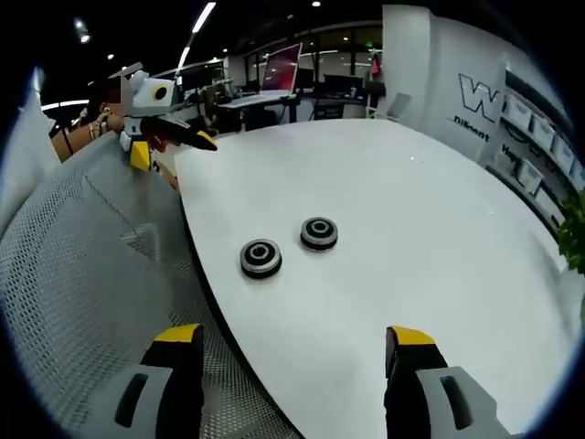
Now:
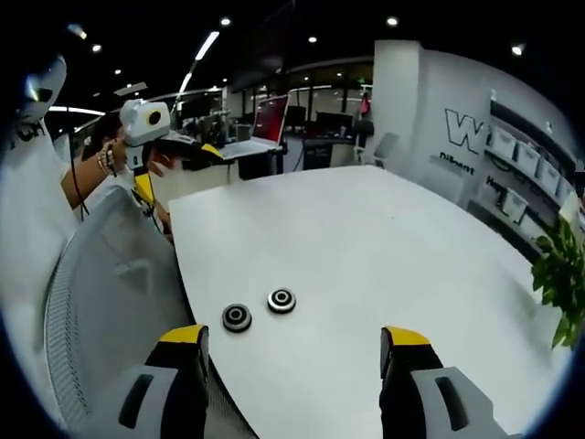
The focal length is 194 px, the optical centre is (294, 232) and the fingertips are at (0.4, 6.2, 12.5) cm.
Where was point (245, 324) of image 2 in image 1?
[271, 266]
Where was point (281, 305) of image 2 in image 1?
[319, 238]
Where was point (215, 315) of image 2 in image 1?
[230, 260]
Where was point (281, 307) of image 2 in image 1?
[320, 240]
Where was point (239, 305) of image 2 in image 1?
[264, 241]
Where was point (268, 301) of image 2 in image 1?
[301, 233]
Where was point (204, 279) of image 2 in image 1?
[215, 228]
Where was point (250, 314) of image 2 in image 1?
[279, 250]
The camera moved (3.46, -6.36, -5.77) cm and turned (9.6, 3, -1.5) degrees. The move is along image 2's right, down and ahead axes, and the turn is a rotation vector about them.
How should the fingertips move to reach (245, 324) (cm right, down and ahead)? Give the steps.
Match in image 1: (271, 266)
Lens distortion: too large to triangulate
Estimated depth ≈ 23.7 cm
Right of the camera ≈ -6.8 cm
Down from the camera ≈ 12.6 cm
Offset = (right, down, depth) - fingertips = (-6.8, 12.6, 23.7) - (0.4, 6.2, 12.5) = (-7.2, 6.4, 11.2) cm
Between the fingers? no
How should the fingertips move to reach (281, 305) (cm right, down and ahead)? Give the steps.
Match in image 1: (319, 238)
Lens distortion: too large to triangulate
Estimated depth ≈ 26.6 cm
Right of the camera ≈ -2.0 cm
Down from the camera ≈ 10.7 cm
Offset = (right, down, depth) - fingertips = (-2.0, 10.7, 26.6) - (0.4, 6.2, 12.5) = (-2.4, 4.5, 14.1) cm
Between the fingers? no
